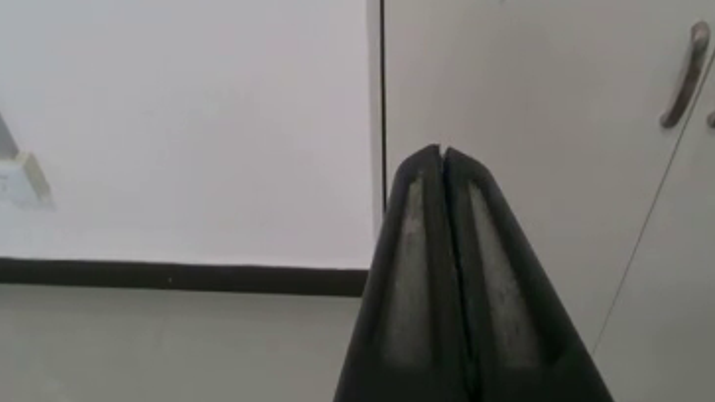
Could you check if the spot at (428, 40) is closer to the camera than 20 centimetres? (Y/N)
N.
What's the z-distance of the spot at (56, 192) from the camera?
103.6 centimetres from the camera.
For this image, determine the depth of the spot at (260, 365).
107.5 centimetres from the camera.
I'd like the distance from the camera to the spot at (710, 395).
Close to 82.1 centimetres.
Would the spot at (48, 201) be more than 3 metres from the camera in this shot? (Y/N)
N.
